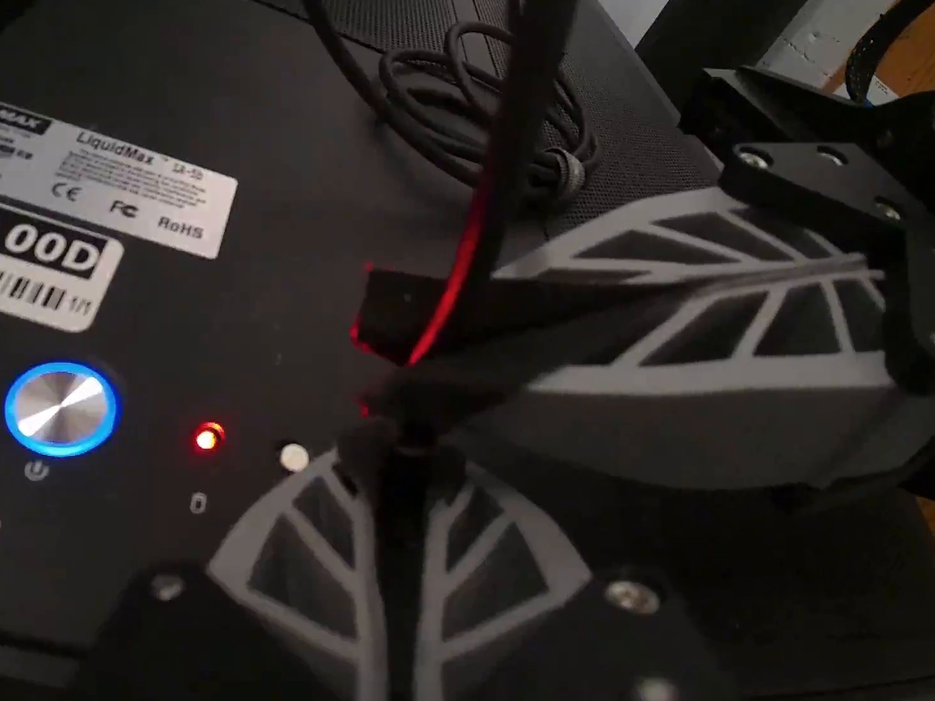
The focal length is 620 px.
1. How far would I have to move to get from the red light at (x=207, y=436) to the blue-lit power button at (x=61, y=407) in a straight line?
0.025 m
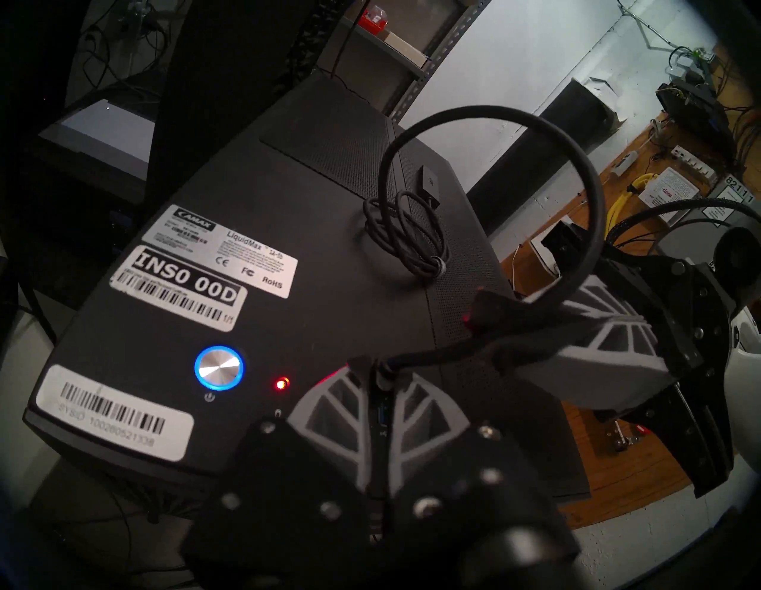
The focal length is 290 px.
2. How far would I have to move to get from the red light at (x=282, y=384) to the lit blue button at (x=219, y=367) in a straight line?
0.025 m
